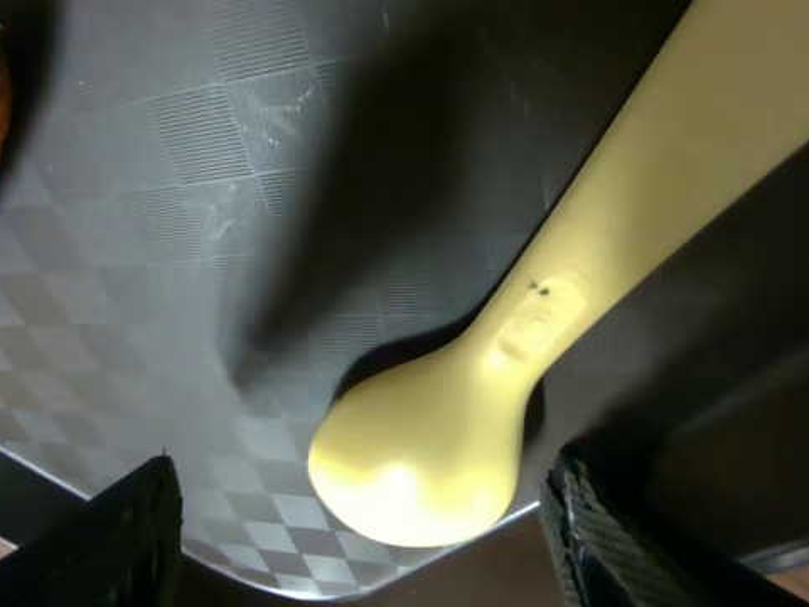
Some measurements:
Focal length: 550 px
Once the photo is flipped left to right, which side of the frame holds the pale yellow spoon at <764, 66>, left or right? left
Shifting the gripper to the camera's left: is that moving closer to the pale yellow spoon at <764, 66>? no
